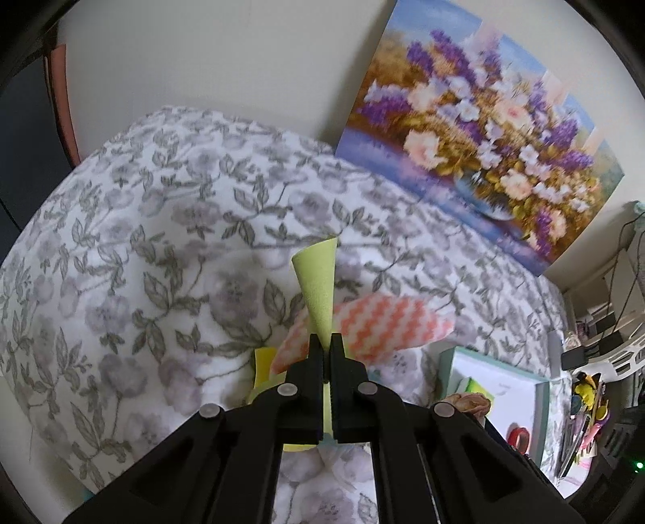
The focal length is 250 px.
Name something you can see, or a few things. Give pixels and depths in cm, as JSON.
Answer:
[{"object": "orange-and-white zigzag cloth", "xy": [383, 327], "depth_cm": 21.2}, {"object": "lime-green cloth", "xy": [318, 290], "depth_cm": 11.8}]

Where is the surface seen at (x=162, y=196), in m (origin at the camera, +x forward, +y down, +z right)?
(0.304, -0.122, -0.240)

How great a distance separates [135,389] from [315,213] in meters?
0.33

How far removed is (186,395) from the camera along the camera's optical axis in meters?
0.20

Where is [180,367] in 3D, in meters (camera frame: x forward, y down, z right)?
(0.211, 0.092, -0.144)

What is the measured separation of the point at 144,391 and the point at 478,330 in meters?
0.45

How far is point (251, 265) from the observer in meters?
0.29

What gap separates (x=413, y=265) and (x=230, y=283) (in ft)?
0.83

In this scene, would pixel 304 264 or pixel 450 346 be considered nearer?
pixel 304 264

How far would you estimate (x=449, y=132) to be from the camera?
0.34m

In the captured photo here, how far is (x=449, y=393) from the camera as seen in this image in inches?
10.41

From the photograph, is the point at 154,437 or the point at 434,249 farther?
the point at 434,249

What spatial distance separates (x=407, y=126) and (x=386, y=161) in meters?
0.08

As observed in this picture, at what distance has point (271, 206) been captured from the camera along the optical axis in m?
0.34

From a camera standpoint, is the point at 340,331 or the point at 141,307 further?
the point at 141,307

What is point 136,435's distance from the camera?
15.9 cm

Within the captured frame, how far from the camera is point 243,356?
23.6cm

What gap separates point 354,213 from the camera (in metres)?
0.37
